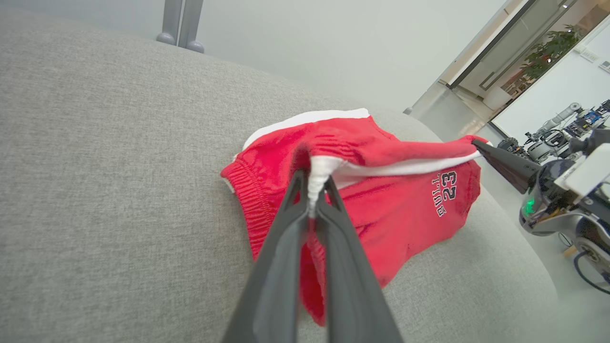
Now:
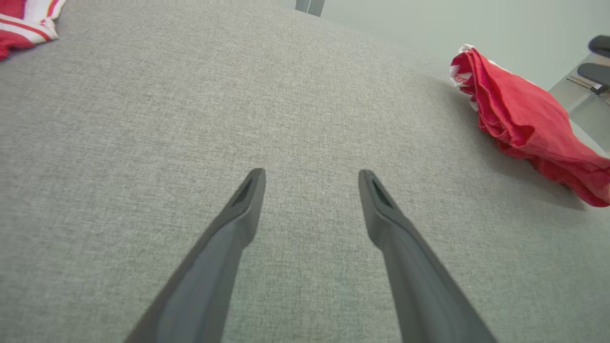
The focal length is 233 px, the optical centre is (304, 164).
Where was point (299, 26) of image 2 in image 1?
[144, 81]
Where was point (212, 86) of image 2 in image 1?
out of view
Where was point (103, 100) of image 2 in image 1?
out of view
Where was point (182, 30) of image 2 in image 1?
out of view
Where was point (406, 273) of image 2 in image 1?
on the gripper
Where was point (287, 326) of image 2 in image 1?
out of view
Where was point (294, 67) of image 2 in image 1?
[124, 171]
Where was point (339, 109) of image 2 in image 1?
[196, 233]
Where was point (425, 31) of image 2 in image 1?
[313, 50]
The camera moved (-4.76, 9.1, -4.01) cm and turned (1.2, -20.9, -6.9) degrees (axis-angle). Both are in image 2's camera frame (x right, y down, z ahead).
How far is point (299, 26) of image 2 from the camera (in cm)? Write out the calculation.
Same point in image 1: (144, 81)
Lens distortion: small
With the camera's turn undone = (144, 81) rotated by (-1.2, 20.9, 6.9) degrees = (257, 87)
Parallax in y = 87 − 26 = 61 px
Pixels from centre = 87 − 164 = -77 px
Depth = (focal length × move down − pixels from centre × move ahead) / parallax = (233 × 9.1 − (-77) × (-4.01)) / 61 = (2120.3 − 308.77) / 61 = 1811.53 / 61 = 29.7 cm
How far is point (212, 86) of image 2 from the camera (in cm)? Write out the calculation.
Same point in image 1: out of view, so can't triangulate
Estimated depth ≈ 18.0 cm
